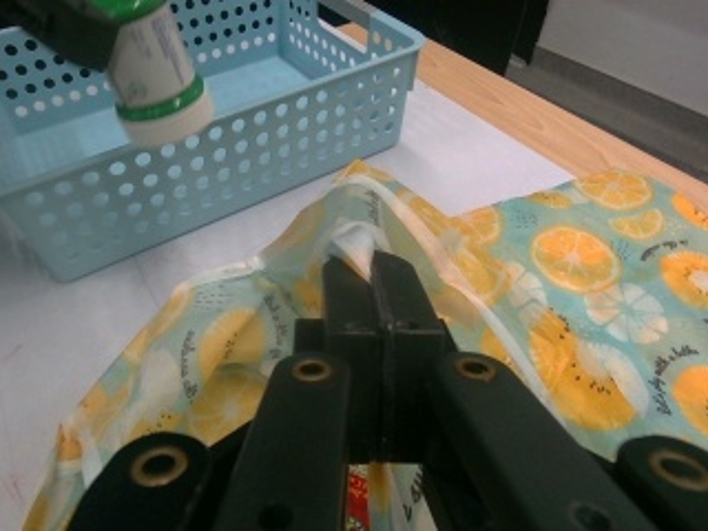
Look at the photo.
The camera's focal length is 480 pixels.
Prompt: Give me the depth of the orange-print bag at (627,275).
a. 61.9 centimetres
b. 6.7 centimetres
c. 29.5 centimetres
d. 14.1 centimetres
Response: c

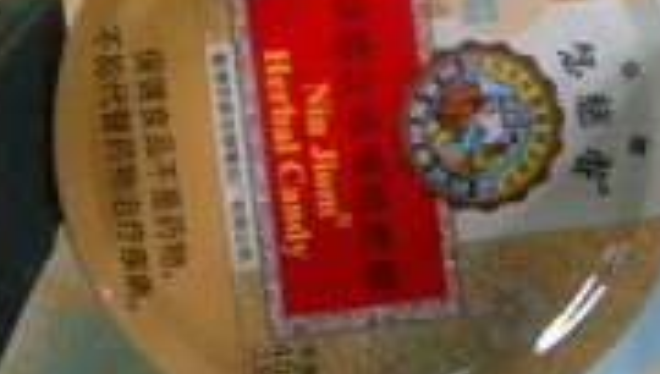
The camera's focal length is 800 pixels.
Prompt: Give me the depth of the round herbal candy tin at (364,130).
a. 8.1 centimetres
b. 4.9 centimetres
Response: a

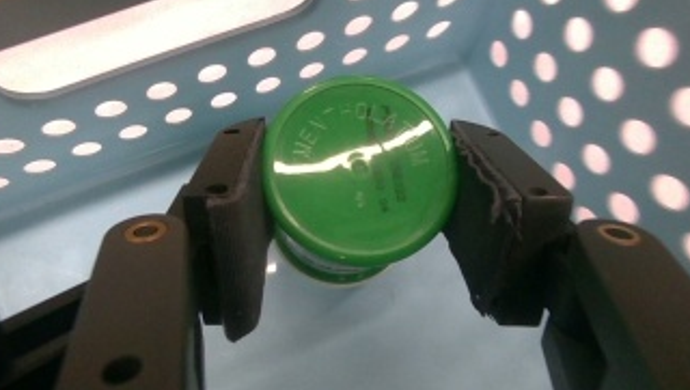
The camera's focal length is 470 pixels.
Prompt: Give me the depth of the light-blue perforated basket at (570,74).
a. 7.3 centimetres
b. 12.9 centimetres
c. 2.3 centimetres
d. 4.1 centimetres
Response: b

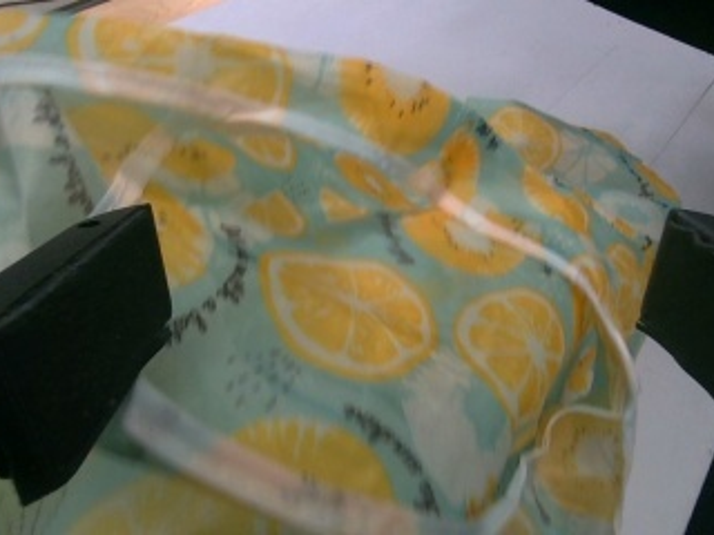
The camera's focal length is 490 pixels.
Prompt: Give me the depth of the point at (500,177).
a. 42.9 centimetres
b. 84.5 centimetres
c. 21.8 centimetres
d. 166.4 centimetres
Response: c

